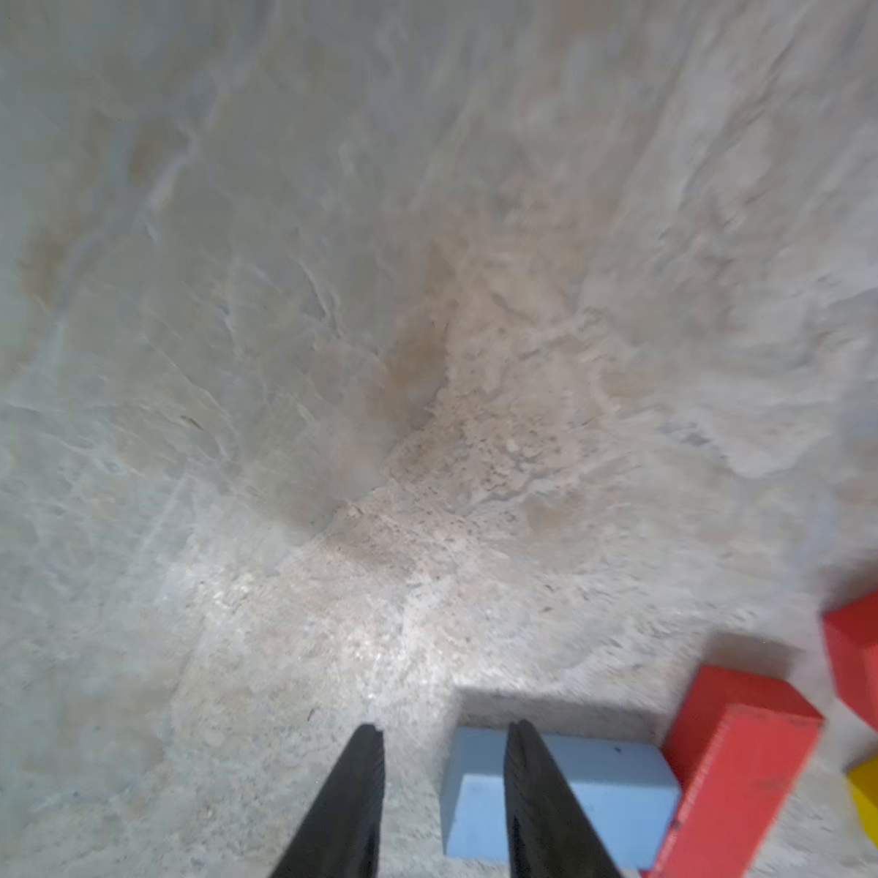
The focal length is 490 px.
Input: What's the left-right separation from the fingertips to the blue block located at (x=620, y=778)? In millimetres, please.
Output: About 45 mm right.
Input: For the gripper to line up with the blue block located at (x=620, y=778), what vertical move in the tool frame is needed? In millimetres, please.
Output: About 38 mm down.
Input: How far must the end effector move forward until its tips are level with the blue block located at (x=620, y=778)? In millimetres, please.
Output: Close to 16 mm.
